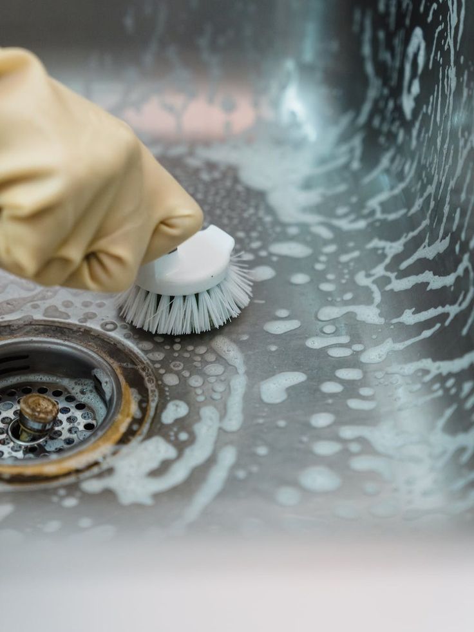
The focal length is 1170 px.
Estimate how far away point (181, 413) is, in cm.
55.8
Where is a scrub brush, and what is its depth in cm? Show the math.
Pixel: (189, 287)
Edges: (125, 318), (241, 263)
Span in the image = √((241 - 125)² + (318 - 263)²) = 128 px
True span ≈ 6.5 cm
Distance = focal length · true span / span in the image = 1170 · 6.5 / 128 = 59.4 cm
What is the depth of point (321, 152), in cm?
72.4
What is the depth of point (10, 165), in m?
0.461
